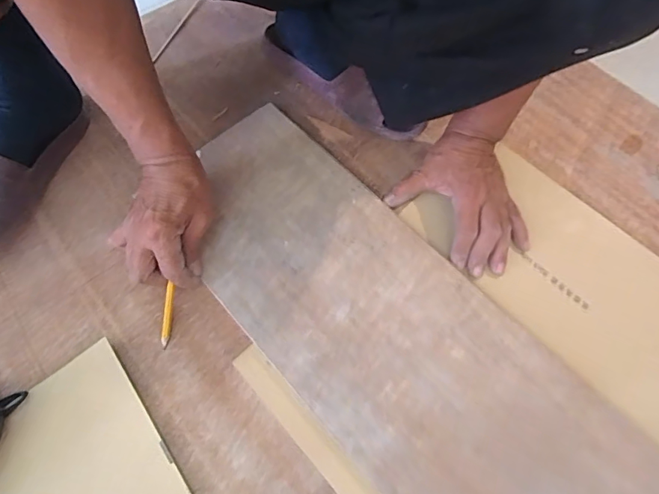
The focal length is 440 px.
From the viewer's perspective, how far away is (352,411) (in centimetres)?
40.9

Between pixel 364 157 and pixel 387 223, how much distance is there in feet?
0.310

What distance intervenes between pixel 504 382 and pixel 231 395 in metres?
0.242

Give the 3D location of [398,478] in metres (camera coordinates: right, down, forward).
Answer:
(0.052, 0.185, 0.395)

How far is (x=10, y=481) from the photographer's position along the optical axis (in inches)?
14.03

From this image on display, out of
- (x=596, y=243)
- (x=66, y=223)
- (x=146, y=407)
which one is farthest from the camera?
(x=596, y=243)

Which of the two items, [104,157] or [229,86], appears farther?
[229,86]

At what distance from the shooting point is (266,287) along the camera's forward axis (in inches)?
17.31

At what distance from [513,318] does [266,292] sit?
242 mm

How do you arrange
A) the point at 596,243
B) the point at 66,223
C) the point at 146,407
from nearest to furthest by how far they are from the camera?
the point at 146,407, the point at 66,223, the point at 596,243

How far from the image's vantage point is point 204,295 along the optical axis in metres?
0.434

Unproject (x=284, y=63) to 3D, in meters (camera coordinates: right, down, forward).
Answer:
(-0.060, -0.243, 0.555)

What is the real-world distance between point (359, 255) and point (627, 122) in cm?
40.2

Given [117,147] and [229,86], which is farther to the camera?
[229,86]

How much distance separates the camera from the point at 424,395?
42.3cm

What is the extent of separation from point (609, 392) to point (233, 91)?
0.505m

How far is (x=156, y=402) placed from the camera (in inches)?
15.57

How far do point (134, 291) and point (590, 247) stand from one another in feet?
1.581

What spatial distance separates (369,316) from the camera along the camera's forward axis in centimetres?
44.4

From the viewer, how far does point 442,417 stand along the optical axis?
0.418m

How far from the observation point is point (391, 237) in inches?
18.89

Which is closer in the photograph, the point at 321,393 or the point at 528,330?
the point at 321,393

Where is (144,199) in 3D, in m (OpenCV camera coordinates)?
(-0.174, -0.045, 0.392)
